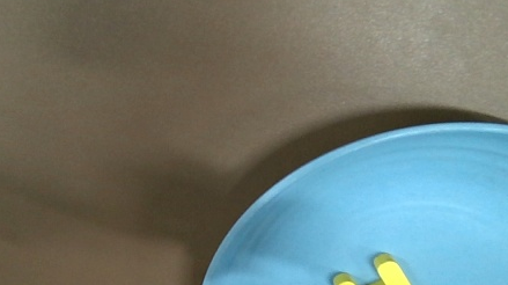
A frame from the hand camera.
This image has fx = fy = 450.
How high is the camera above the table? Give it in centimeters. around 19.0 cm
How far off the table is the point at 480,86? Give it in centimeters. around 0.0 cm
